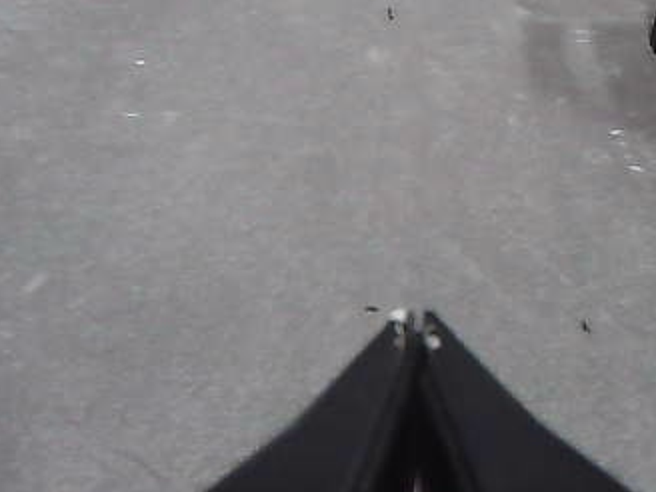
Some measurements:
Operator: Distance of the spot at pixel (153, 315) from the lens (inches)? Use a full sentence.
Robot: The distance between the lens and the spot at pixel (153, 315) is 12.2 in.
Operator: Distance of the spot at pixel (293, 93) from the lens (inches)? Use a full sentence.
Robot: The distance between the lens and the spot at pixel (293, 93) is 16.7 in.
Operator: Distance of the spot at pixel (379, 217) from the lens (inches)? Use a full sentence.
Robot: The distance between the lens and the spot at pixel (379, 217) is 13.8 in.
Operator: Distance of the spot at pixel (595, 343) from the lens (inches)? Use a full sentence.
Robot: The distance between the lens and the spot at pixel (595, 343) is 11.8 in.
